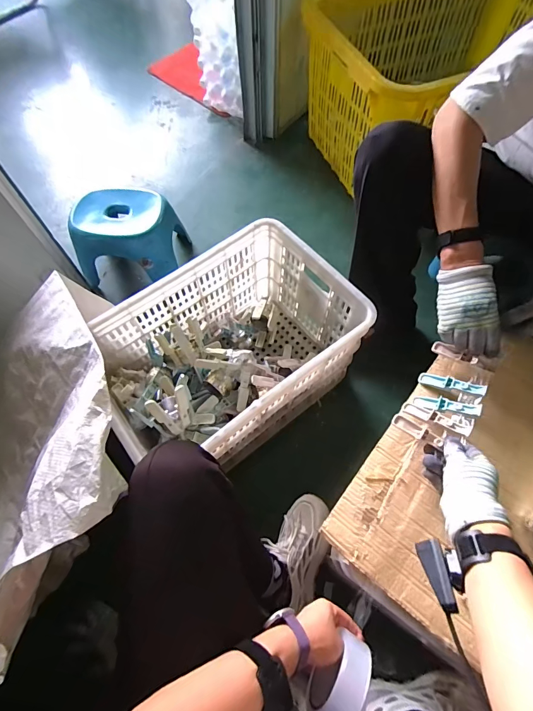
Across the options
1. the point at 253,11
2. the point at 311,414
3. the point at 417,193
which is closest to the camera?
the point at 417,193

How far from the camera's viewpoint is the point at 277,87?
4.099 ft

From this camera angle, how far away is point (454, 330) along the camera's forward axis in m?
0.60

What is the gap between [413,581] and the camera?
0.51 meters

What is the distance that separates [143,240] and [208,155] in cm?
56.9

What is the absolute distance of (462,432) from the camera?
21.99 inches

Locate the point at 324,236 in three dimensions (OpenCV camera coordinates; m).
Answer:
(0.192, -0.400, 1.224)

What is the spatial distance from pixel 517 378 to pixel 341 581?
53.3cm

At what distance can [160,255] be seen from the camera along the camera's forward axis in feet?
3.31

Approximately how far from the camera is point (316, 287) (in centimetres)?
84.1

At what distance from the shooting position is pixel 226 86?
1.38 metres

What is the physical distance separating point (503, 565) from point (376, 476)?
0.712 feet

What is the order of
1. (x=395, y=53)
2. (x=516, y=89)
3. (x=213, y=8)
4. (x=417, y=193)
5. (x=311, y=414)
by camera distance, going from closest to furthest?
(x=516, y=89) → (x=417, y=193) → (x=311, y=414) → (x=213, y=8) → (x=395, y=53)

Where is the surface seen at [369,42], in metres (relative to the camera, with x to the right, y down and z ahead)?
(0.354, -1.085, 1.284)

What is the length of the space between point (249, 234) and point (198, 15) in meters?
0.95

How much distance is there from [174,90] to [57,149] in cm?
63.1

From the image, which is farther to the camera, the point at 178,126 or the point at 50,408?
the point at 178,126

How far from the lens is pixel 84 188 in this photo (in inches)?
47.52

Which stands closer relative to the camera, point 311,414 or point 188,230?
point 311,414

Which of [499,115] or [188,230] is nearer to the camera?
[499,115]

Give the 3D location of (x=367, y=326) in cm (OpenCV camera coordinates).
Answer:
(19.4, -5.6, 71.0)

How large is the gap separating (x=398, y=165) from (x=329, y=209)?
1.975 feet

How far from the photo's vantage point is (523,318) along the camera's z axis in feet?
2.17
